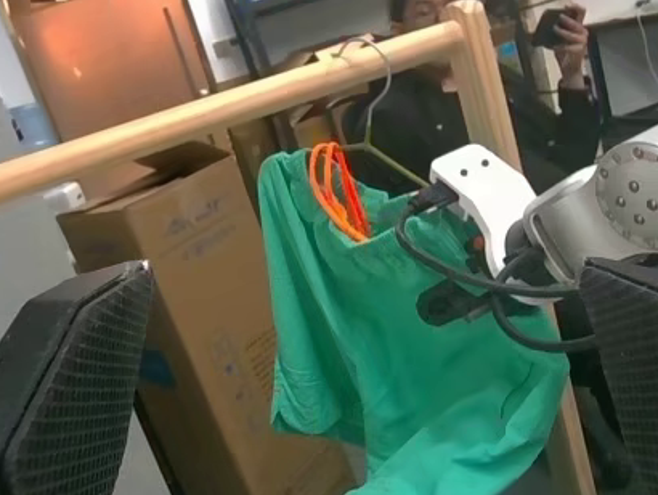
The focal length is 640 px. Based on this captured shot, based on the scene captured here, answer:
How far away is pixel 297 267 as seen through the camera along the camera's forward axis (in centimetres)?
52.1

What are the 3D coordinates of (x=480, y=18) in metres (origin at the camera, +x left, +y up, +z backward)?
(-0.119, 0.181, -0.495)

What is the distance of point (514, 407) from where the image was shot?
18.74 inches

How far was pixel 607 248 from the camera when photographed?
321 millimetres

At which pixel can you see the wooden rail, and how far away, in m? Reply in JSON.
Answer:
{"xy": [121, 143], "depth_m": 0.496}

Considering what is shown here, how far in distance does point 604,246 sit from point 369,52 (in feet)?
0.850

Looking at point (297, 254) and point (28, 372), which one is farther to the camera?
point (297, 254)

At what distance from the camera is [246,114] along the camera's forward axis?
505mm

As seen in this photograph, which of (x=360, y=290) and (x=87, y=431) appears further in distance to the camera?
(x=360, y=290)

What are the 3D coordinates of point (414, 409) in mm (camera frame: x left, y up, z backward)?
(-69, -131, -521)

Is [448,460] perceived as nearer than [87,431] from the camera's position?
No

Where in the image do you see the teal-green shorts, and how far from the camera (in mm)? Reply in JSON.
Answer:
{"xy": [393, 351], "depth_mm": 518}

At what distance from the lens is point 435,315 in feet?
1.332

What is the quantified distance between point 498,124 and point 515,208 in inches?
6.26

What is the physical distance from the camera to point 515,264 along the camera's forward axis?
0.352m

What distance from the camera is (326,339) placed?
1.748ft

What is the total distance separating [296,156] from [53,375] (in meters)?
0.440

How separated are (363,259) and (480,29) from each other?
205 mm

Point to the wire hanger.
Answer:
[381,158]

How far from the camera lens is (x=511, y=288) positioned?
34.3 centimetres
